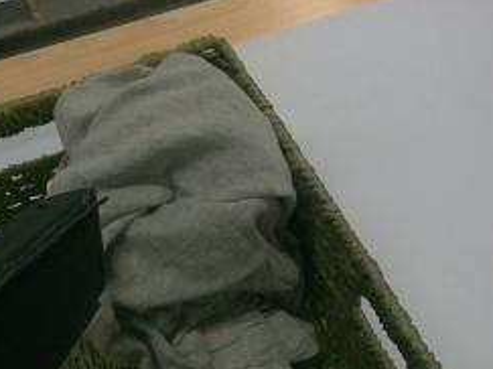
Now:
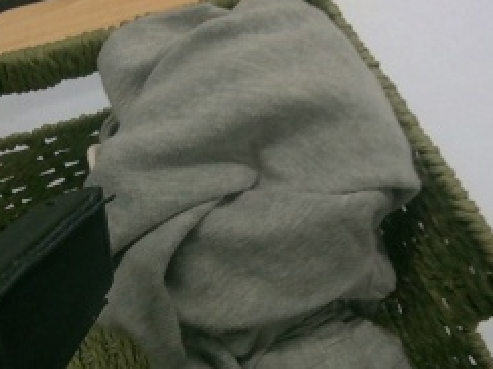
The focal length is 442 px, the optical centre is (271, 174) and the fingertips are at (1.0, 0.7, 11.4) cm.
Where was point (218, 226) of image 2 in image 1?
[139, 230]
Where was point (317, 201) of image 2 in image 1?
[211, 208]
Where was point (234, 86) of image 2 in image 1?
[148, 129]
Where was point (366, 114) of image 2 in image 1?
[245, 144]
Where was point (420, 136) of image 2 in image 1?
[300, 159]
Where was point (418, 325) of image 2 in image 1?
[329, 314]
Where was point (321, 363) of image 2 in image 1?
[238, 342]
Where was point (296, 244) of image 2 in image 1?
[198, 240]
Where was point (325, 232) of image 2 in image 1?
[219, 230]
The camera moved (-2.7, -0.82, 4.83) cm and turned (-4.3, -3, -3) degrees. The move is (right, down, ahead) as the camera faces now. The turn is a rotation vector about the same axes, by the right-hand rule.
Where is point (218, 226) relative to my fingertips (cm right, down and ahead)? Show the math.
Same point in image 1: (139, 230)
Lens distortion: small
With the camera's turn undone = (139, 230) rotated by (4.3, 3, 3) degrees = (163, 190)
Parallax in x = 163 - 218 = -55 px
Pixels from centre = 163 - 271 = -108 px
Depth = (focal length × move right - pixels from centre × move ahead) / parallax = (442 × (-2.7) - (-108) × 4.83) / (-55) = (-1193.4 - (-521.64)) / (-55) = -671.76 / (-55) = 12.2 cm
Right of the camera = (x - centre x) × depth / focal length = (218 - 271) × 12.2 / 442 = -1.5 cm
Down from the camera = (y - centre y) × depth / focal length = (226 - 174) × 12.2 / 442 = 1.4 cm
From the fingertips = (right, down, depth) - fingertips = (-1.5, 1.4, 12.2) - (1.0, 0.7, 11.4) = (-2.5, 0.7, 0.8) cm
Between the fingers? maybe
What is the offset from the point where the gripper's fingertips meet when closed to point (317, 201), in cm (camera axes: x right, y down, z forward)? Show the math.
Same point in image 1: (211, 208)
Lens distortion: small
With the camera's turn undone = (211, 208) rotated by (4.3, 3, 3) degrees = (234, 172)
Parallax in x = 234 - 317 = -83 px
Pixels from centre = 234 - 271 = -37 px
Depth = (focal length × move right - pixels from centre × move ahead) / parallax = (442 × (-2.7) - (-37) × 4.83) / (-83) = (-1193.4 - (-178.71)) / (-83) = -1014.69 / (-83) = 12.2 cm
Right of the camera = (x - centre x) × depth / focal length = (317 - 271) × 12.2 / 442 = 1.3 cm
Down from the camera = (y - centre y) × depth / focal length = (201 - 174) × 12.2 / 442 = 0.7 cm
From the fingertips = (right, down, depth) - fingertips = (1.3, 0.7, 12.2) - (1.0, 0.7, 11.4) = (0.3, 0.0, 0.8) cm
Between the fingers? maybe
